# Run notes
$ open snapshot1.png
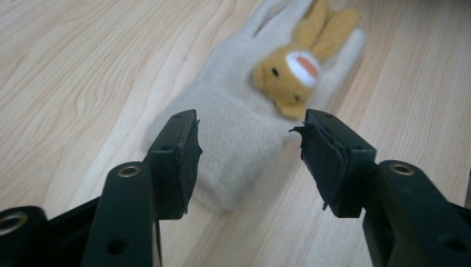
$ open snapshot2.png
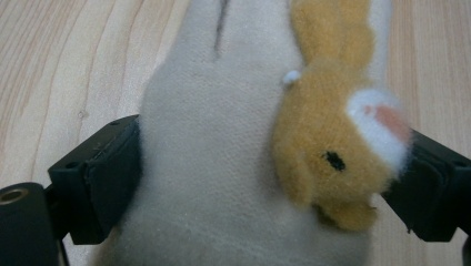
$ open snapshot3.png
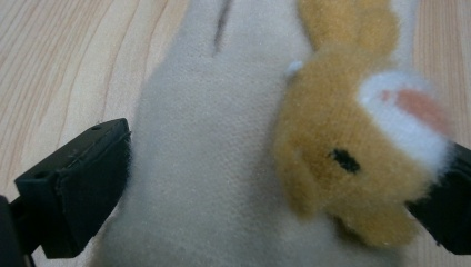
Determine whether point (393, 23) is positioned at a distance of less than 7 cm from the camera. nope
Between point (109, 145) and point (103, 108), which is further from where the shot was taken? point (103, 108)
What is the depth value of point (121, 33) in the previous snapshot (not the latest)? ~12.0 cm
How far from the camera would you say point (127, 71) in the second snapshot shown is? ~11.4 cm
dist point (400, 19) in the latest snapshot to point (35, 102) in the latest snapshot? ~17.4 cm
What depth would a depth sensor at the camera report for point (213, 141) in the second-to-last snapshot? ~6.3 cm
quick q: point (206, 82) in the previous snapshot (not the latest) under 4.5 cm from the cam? nope
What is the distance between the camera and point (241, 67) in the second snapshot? ~6.9 cm
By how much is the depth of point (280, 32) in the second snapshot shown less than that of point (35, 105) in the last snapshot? 3.2 cm
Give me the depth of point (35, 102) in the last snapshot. ~10.5 cm
